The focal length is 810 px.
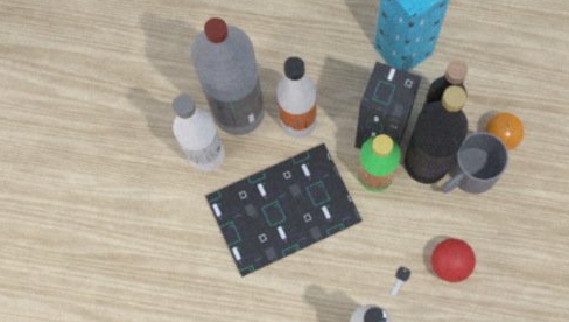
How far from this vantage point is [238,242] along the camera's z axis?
131.2 cm

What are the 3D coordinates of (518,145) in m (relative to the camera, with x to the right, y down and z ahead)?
(0.385, -0.027, 1.313)

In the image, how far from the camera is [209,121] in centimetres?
122.2

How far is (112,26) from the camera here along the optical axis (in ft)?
4.728

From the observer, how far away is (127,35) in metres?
1.435

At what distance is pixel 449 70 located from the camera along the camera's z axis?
3.753 feet

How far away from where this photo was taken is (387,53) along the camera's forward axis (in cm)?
136.4

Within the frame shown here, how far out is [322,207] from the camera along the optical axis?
4.337 feet

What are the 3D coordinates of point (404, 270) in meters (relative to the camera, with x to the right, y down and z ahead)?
(0.192, 0.175, 1.292)

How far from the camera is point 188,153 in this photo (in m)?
1.273

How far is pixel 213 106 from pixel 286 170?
0.166 m

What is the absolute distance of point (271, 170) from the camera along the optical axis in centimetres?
134.4

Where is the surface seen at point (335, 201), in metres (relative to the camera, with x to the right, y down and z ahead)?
(0.083, 0.066, 1.324)
